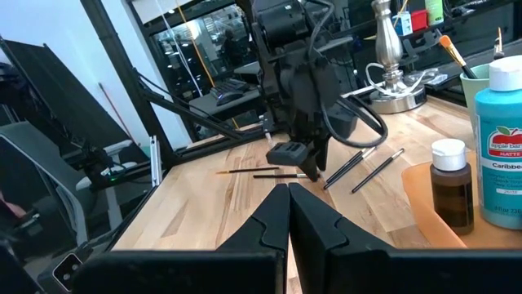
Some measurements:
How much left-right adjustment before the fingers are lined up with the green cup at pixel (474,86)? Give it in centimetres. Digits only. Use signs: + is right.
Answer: 27.5
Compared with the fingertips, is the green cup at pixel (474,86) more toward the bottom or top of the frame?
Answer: top
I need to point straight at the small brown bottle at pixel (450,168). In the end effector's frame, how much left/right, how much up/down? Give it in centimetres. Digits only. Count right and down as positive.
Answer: 16.2, 5.0
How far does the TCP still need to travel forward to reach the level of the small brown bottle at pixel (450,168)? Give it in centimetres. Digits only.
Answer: 12.8
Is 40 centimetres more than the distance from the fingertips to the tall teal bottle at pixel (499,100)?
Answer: yep
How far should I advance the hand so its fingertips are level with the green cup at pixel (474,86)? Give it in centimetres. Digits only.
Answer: 27.2
